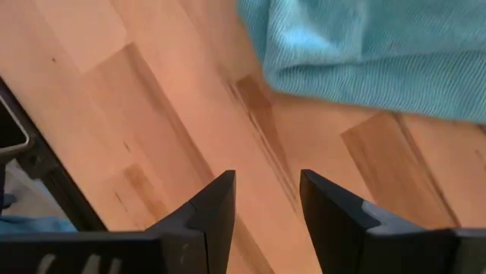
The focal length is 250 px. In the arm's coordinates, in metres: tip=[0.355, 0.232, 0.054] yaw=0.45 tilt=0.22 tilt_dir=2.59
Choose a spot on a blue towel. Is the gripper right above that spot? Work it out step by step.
Blue towel: at (389, 54)
Where the gripper would land: (271, 151)
Error right in the image ≈ 0.071 m
Error up in the image ≈ 0.062 m
Image right, in the arm's axes = (cos(yaw), sin(yaw)) = (cos(0.45), sin(0.45)) = (0.900, 0.435)
Image up, in the arm's axes = (-sin(yaw), cos(yaw)) = (-0.435, 0.900)
Move = error right × image right + error up × image up = 0.071 × (0.900, 0.435) + 0.062 × (-0.435, 0.900) = (0.037, 0.087) m
Goal = tip + move = (0.355, 0.232) + (0.037, 0.087) = (0.392, 0.319) m
Distance to move = √(0.037² + 0.087²) = 0.095 m
Lined up (within 0.02 m)? 0.095 ≥ 0.02, so no
